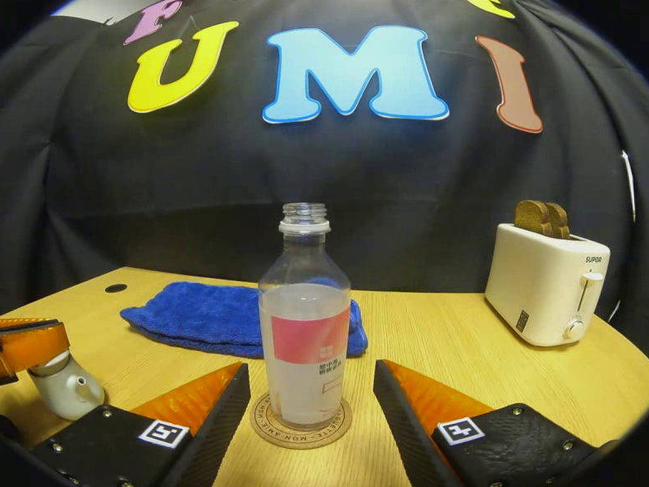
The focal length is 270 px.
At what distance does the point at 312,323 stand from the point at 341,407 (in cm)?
13.3

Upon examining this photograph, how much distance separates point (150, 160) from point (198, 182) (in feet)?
0.550

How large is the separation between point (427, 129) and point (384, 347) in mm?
420

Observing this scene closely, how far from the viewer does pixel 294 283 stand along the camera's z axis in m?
0.139

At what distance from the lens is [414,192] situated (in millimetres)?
457

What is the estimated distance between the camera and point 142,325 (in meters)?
0.289

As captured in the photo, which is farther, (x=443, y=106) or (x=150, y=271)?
(x=150, y=271)

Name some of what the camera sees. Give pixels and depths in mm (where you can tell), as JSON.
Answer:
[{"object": "bench", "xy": [457, 347], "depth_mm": 288}, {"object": "blue towel", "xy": [192, 318], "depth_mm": 314}, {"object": "coaster", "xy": [300, 432], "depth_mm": 162}, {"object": "water bottle", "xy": [306, 314]}, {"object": "teapot", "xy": [66, 387]}, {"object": "white toaster", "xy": [544, 284]}]

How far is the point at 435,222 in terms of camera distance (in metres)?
0.462

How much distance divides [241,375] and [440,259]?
0.444m

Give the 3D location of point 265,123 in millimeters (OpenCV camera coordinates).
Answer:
(-112, -269, 466)

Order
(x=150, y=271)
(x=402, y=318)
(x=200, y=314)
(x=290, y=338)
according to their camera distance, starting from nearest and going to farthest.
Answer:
(x=290, y=338) → (x=200, y=314) → (x=402, y=318) → (x=150, y=271)

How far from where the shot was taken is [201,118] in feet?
1.568

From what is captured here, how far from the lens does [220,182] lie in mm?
507

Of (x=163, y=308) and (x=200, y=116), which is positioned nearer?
(x=163, y=308)

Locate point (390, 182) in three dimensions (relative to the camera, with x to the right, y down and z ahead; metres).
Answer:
(0.120, -0.124, 0.461)

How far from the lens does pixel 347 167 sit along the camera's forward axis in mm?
465

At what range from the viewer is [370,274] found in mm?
506
